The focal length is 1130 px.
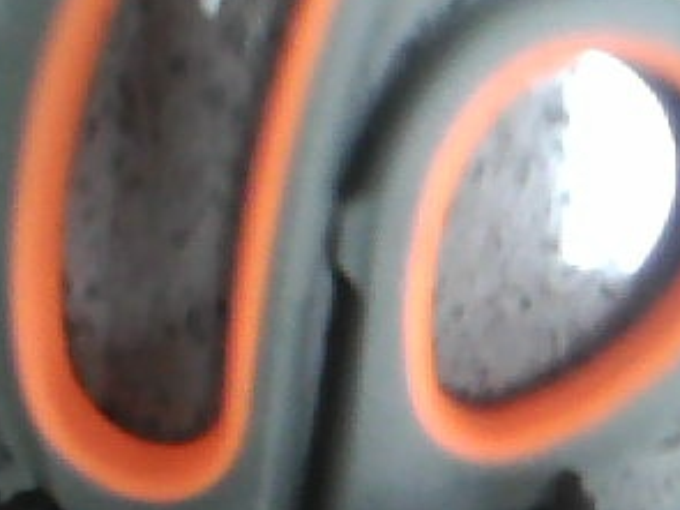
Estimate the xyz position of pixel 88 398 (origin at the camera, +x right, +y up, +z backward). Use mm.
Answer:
(-28, -16, -124)

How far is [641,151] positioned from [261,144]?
0.130 feet

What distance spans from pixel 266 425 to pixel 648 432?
0.128 feet

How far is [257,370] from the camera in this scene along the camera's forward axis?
11.3 cm

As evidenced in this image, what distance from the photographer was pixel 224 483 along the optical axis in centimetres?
11.5

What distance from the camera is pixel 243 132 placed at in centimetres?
11.9

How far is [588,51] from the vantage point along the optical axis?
10.8cm

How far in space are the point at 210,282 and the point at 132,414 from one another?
17 mm

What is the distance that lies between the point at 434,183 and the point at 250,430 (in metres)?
0.031

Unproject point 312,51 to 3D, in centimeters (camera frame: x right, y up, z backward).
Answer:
(-0.3, 1.9, -10.7)

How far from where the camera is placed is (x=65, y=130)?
110 millimetres

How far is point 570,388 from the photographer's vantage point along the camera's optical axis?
0.378ft

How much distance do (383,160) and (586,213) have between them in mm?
24

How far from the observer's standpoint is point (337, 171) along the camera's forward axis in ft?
0.363

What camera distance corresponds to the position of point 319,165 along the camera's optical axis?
0.357ft

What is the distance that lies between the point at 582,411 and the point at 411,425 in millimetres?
17

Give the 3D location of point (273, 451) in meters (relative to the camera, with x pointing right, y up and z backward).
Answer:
(-0.007, -0.020, -0.115)

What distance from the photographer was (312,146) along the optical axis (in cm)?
10.8
